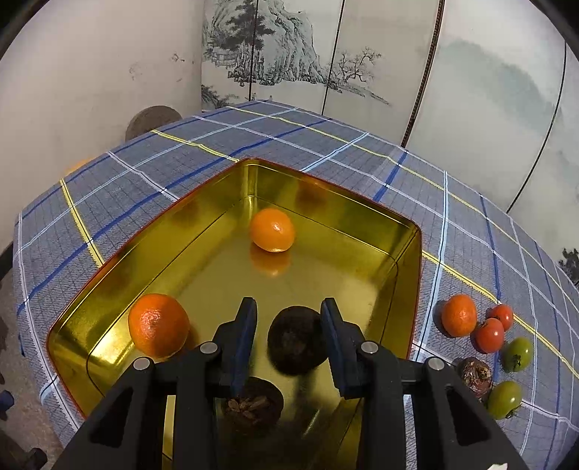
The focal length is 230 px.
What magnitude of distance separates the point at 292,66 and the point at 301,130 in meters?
0.873

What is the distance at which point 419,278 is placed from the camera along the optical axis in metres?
0.132

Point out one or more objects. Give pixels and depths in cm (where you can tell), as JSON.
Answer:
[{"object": "large dimpled orange", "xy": [158, 325], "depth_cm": 10.8}, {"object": "smooth smaller orange", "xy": [272, 229], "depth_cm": 18.0}, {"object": "open gold-lined rectangular metal tin", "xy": [327, 201], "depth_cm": 21.0}, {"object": "bench", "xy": [327, 141], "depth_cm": 40.5}, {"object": "dark brown round fruit", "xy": [295, 341], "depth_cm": 11.4}, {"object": "dark wrinkled fruit", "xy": [476, 372]}]

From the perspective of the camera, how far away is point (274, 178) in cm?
22.0

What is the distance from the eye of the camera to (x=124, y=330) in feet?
0.411

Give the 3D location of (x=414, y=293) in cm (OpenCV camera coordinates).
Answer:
(8.0, 3.7, 12.7)

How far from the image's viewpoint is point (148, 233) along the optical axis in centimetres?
13.9

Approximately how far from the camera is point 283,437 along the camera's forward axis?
0.097 meters

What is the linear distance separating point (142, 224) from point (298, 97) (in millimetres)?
1157

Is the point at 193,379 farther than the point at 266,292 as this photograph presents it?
No

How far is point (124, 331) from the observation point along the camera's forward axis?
12.4cm

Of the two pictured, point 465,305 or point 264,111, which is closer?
point 465,305

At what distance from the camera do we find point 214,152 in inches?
12.85

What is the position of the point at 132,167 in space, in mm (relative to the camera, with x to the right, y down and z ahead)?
(-242, -107, 284)

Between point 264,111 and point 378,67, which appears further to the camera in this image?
point 378,67

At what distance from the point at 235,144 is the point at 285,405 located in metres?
0.361

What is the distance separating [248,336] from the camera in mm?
93

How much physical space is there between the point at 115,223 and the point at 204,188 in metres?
0.126
